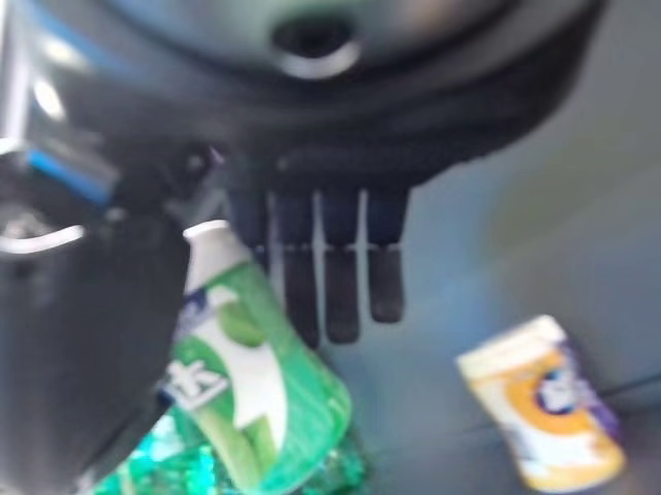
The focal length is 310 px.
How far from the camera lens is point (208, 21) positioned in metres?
0.04

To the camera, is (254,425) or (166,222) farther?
(254,425)

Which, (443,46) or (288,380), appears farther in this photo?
(288,380)

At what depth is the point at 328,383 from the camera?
0.344 ft

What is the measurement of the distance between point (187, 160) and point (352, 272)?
0.08 meters

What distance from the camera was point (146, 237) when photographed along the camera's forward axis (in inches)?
2.45

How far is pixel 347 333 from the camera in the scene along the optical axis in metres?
0.13

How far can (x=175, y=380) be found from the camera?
9.1 cm

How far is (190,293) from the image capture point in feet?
0.31

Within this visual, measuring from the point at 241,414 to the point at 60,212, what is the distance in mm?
70

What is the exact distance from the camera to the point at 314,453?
95 mm

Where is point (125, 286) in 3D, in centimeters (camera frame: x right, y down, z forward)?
(-4.0, 0.6, 6.2)

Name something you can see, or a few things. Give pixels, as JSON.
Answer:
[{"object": "orange bottle", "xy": [543, 411]}]

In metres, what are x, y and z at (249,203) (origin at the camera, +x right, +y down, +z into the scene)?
(-0.030, -0.021, 0.118)

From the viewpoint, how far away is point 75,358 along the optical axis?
59mm

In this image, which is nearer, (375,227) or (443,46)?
(443,46)

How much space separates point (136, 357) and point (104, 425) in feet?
0.05

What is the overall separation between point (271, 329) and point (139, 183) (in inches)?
2.26
